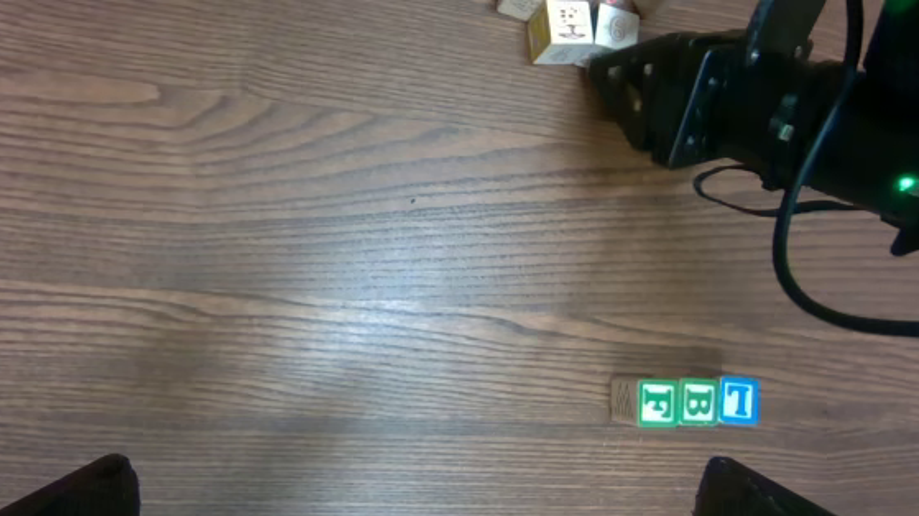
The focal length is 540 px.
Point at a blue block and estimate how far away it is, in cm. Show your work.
Location: (740, 388)
Edges: (738, 377), (738, 424)
Size in pixels = 424 - 377 = 47 px
Real size ≈ 3.0 cm
Depth = focal length × real size / size in pixels = 540 × 3.0 / 47 = 34.5 cm
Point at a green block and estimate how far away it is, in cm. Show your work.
Location: (656, 391)
Edges: (658, 380), (658, 428)
Size in pixels = 428 - 380 = 48 px
Real size ≈ 3.0 cm
Depth = focal length × real size / size in pixels = 540 × 3.0 / 48 = 33.8 cm
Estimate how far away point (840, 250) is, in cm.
41.5
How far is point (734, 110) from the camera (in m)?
0.283
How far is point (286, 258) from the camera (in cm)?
32.5
